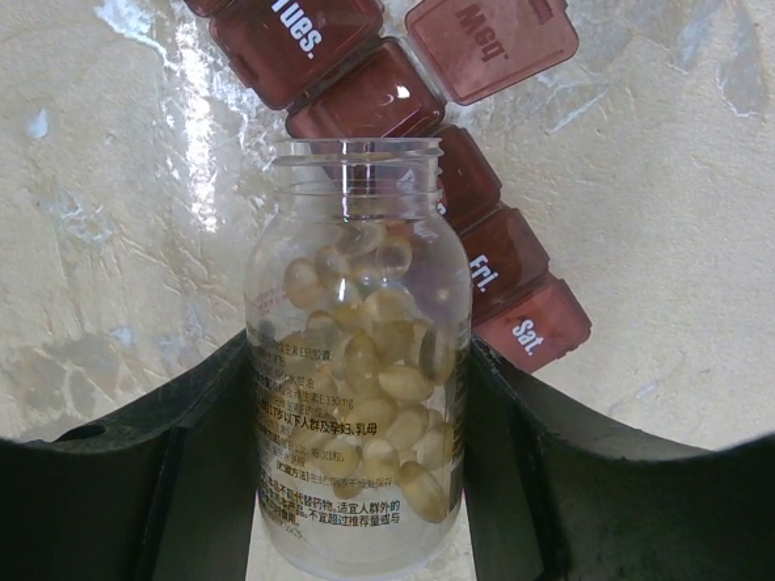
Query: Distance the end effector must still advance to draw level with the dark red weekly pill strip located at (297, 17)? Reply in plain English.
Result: Roughly 5.0 centimeters.
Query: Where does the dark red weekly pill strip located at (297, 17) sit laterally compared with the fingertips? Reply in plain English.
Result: Probably 1.6 centimeters to the left.
